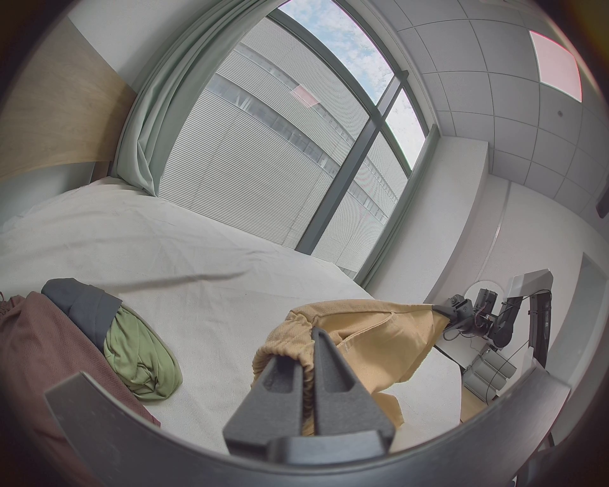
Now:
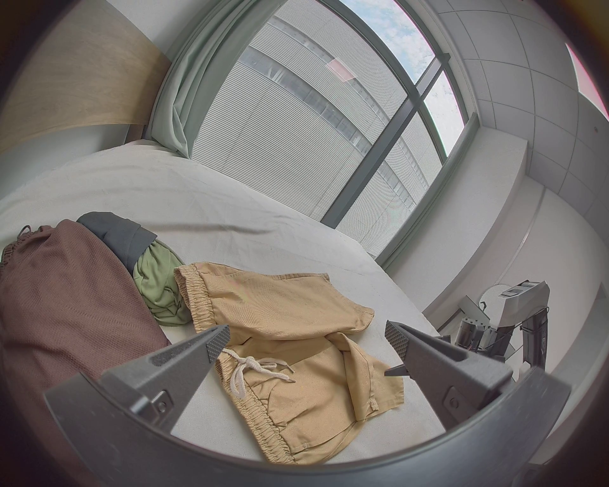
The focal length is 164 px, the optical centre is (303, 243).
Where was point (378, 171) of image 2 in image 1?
[349, 190]
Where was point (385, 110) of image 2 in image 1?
[349, 131]
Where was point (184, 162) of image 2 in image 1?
[150, 202]
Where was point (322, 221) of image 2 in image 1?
[297, 248]
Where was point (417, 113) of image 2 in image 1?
[379, 132]
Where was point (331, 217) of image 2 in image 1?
[306, 242]
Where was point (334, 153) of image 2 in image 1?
[303, 178]
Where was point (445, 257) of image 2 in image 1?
[423, 264]
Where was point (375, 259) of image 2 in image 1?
[354, 278]
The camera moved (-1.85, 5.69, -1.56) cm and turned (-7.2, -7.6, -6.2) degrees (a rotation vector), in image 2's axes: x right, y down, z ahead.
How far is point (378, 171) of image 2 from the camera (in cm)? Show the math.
Match in image 1: (349, 190)
Lens distortion: too large to triangulate
Depth by eye ≈ 139.7 cm
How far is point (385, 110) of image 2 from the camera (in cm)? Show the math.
Match in image 1: (349, 131)
Lens distortion: too large to triangulate
Depth by eye ≈ 116.4 cm
